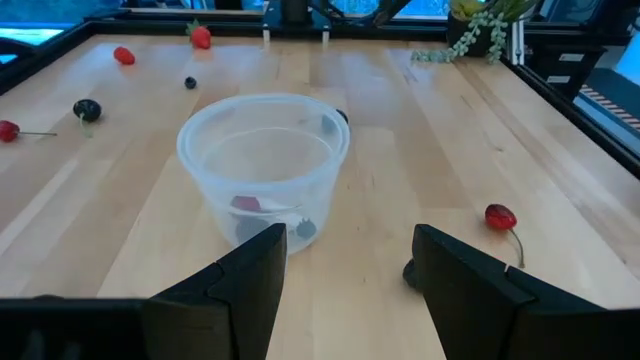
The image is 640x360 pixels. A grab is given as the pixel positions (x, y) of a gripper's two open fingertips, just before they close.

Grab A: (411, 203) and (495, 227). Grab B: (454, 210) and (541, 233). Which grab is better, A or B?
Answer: B

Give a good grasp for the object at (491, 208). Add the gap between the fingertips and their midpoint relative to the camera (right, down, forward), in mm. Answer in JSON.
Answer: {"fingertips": [[470, 208], [526, 237]], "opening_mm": 46, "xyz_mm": [143, 32, 264]}

